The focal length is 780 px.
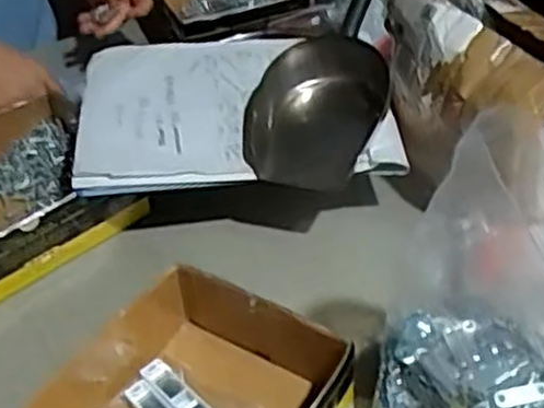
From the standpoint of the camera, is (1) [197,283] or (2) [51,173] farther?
(2) [51,173]

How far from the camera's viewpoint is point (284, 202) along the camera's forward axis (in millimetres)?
798

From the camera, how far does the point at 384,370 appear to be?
59.0 cm

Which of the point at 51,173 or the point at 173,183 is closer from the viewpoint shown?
the point at 173,183

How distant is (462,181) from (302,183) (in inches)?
9.03

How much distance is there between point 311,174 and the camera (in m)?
0.734

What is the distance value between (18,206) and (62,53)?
28.9cm

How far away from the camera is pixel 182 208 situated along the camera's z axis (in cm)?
79.2

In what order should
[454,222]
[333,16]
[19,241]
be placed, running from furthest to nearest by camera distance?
1. [333,16]
2. [19,241]
3. [454,222]

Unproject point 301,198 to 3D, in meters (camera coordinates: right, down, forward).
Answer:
(0.030, -0.006, 0.794)

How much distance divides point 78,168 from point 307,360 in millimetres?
278

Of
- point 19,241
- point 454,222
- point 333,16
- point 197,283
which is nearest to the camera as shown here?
point 454,222

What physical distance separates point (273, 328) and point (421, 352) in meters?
0.127

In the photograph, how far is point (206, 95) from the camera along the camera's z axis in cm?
81.2

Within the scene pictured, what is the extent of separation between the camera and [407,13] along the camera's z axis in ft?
2.381

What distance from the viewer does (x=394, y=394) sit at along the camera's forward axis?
58.2 centimetres

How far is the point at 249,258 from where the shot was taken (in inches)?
30.52

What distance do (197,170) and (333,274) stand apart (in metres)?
0.163

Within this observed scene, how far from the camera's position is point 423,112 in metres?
0.744

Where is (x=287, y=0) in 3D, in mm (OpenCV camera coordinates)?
(20, -253, 981)

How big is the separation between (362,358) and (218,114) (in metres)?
0.288

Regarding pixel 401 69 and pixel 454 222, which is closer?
pixel 454 222

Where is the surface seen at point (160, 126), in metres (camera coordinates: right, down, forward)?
(-0.110, -0.077, 0.784)
